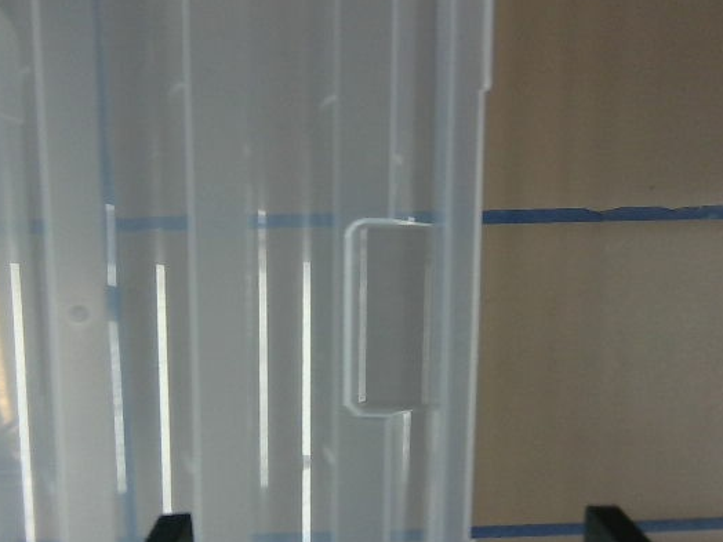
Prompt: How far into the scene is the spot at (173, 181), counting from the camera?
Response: approximately 450 mm

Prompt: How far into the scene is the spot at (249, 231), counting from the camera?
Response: approximately 456 mm

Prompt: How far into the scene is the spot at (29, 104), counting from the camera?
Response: approximately 439 mm

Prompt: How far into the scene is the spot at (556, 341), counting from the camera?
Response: approximately 475 mm

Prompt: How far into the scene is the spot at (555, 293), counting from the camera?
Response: approximately 472 mm

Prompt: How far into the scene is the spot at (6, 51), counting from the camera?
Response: approximately 435 mm

